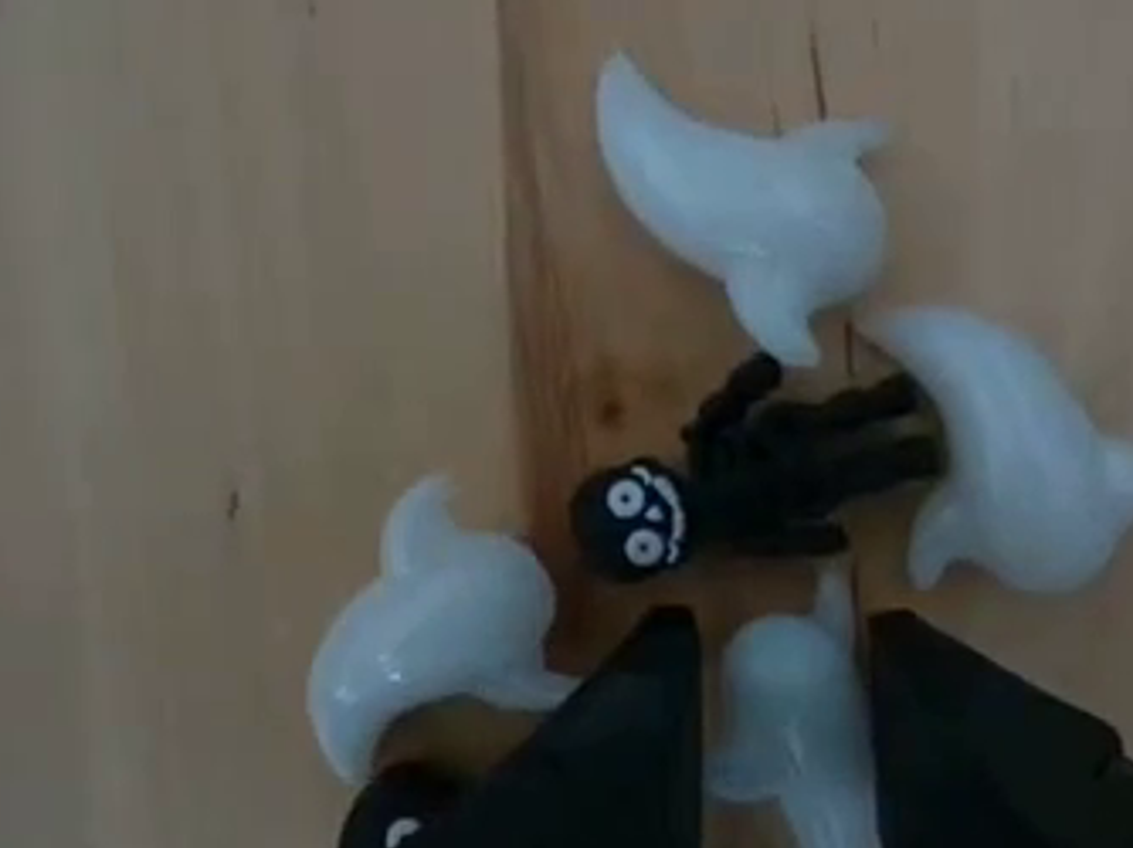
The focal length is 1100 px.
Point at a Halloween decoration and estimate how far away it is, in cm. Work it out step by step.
Pixel: (734, 215)
Endpoints: (611, 183), (882, 259)
Size in pixels = √((882 - 611)² + (259 - 183)²) = 281 px
Actual size ≈ 2.5 cm
Depth = focal length · actual size / size in pixels = 1100 · 2.5 / 281 = 9.8 cm
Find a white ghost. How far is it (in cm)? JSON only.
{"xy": [795, 717], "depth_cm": 10.5}
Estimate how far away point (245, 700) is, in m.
0.108
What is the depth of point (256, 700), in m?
0.108
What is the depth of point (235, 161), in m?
0.101
